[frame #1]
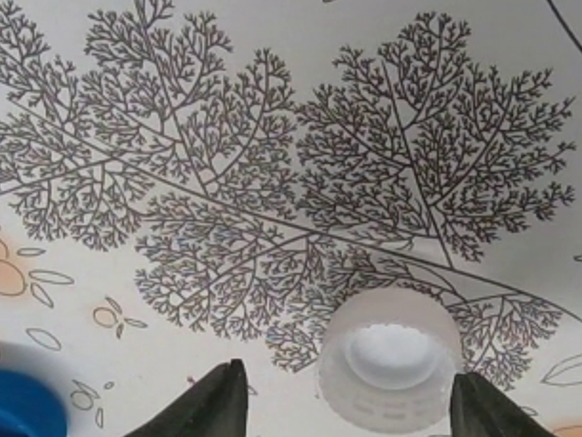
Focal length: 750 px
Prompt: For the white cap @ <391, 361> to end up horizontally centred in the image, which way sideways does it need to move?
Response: left

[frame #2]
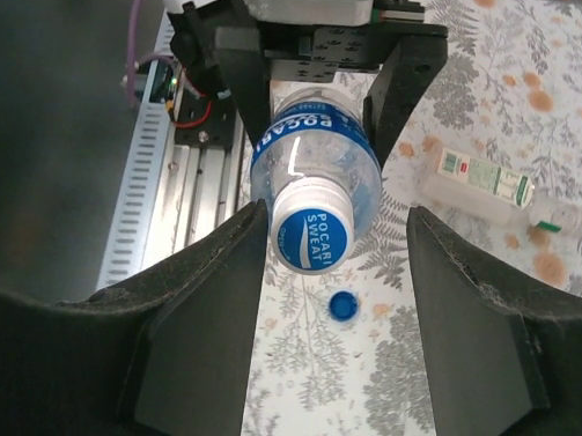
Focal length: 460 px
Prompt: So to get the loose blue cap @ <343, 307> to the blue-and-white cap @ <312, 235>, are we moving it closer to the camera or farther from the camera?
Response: closer

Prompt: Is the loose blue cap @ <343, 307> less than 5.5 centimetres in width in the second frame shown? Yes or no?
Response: yes

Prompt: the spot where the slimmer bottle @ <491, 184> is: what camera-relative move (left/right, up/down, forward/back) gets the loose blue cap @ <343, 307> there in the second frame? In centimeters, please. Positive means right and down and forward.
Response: +17.2, -13.0, +3.9

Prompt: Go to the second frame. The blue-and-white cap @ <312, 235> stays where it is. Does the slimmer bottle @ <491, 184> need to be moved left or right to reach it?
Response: left

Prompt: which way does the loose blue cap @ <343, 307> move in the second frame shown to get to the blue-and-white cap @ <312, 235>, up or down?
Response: up

